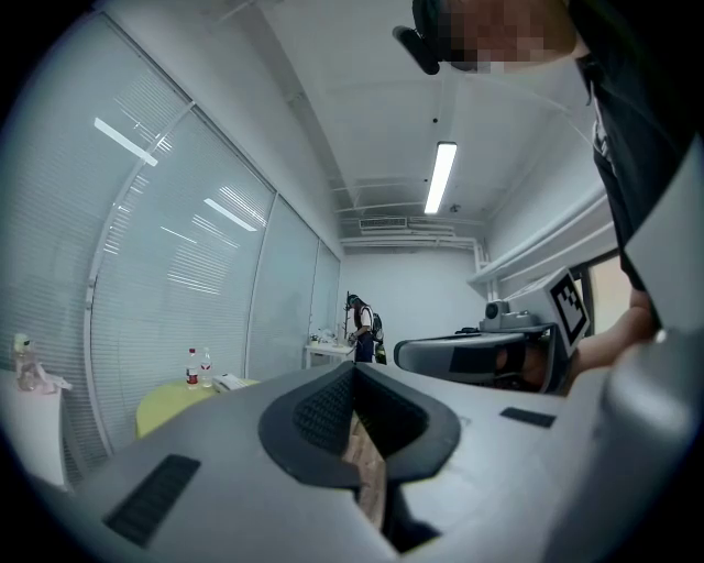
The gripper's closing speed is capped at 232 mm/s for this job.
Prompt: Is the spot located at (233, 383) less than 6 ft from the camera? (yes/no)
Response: yes

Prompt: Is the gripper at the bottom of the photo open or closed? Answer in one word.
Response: Open

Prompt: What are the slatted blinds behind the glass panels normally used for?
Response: Blocking light and giving privacy

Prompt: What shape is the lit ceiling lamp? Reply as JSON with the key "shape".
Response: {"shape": "long rectangle"}

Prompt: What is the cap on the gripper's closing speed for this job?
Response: The closing speed is capped at 232 mm/s.

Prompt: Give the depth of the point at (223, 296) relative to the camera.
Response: roughly 3.4 ft

